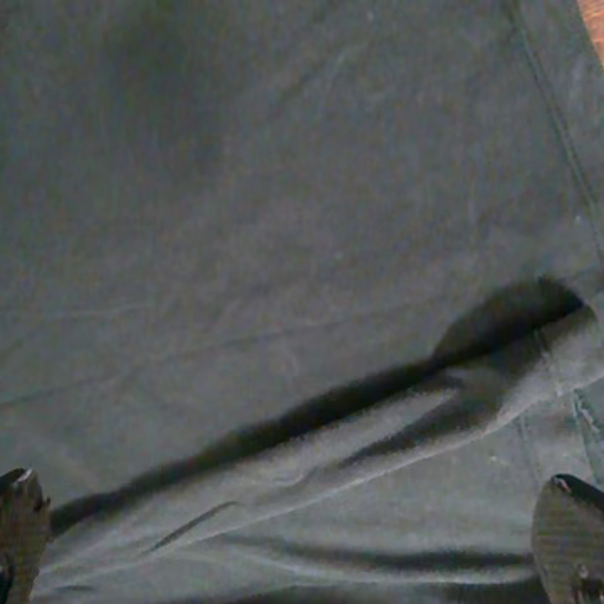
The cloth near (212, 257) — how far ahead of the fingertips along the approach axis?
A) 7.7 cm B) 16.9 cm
B) 16.9 cm
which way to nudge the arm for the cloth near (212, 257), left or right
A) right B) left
B) left
